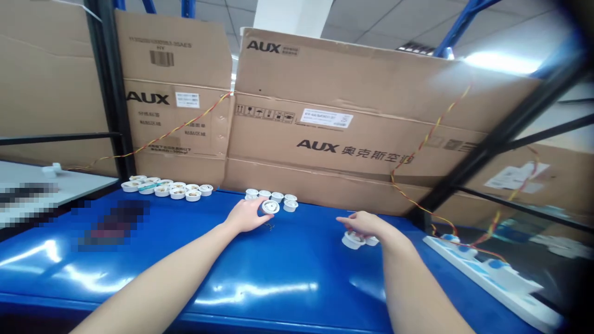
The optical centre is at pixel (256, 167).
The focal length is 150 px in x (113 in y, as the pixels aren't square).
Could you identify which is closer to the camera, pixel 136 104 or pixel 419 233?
pixel 136 104

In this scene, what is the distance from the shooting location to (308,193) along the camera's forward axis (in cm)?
56.9

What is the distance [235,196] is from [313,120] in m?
0.465

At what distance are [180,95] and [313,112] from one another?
0.392 m

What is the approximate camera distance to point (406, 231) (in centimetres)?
56.4

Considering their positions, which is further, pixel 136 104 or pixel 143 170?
pixel 143 170

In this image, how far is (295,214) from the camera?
1.642ft

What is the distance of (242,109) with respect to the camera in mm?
450

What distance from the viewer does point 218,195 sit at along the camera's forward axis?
0.580 metres

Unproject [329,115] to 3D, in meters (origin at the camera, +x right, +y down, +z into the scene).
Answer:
(0.215, -0.204, 0.433)

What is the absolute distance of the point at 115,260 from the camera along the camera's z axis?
0.293m

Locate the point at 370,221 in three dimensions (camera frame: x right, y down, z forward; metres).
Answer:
(0.262, 0.162, 0.338)

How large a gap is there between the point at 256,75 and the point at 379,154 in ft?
1.619

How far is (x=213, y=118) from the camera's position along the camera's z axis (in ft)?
1.501

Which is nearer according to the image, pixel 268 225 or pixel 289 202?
pixel 268 225

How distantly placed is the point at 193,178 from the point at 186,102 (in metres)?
0.333

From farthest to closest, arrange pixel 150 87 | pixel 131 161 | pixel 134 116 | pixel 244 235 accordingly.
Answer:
pixel 131 161 → pixel 134 116 → pixel 150 87 → pixel 244 235

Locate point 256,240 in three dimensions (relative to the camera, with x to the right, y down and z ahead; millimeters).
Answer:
(0, 236, 361)

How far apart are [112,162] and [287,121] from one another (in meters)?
0.628

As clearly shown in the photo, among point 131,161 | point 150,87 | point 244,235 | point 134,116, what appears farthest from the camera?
point 131,161

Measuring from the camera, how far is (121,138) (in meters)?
0.477

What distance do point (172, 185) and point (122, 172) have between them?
0.187m

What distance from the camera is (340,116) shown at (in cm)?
42.9
